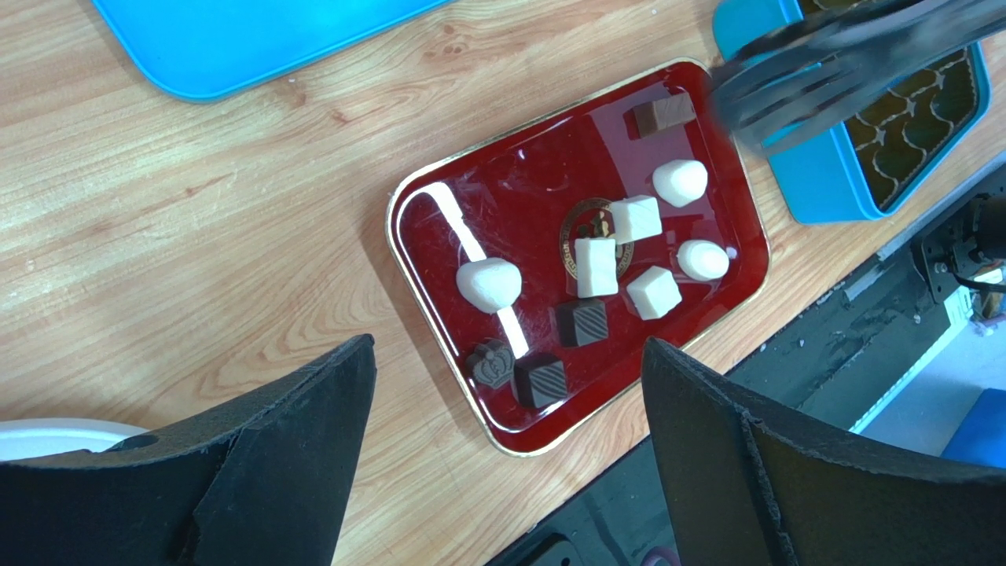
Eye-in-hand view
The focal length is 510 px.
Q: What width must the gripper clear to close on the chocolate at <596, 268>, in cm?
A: Just about 2.5 cm.
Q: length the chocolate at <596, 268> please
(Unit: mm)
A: Roughly 35 mm.
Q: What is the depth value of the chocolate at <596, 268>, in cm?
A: 30.1 cm, roughly.
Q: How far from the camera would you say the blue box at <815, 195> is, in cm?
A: It's about 36.7 cm away.
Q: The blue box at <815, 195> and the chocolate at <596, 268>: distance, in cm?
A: I get 19.1 cm.
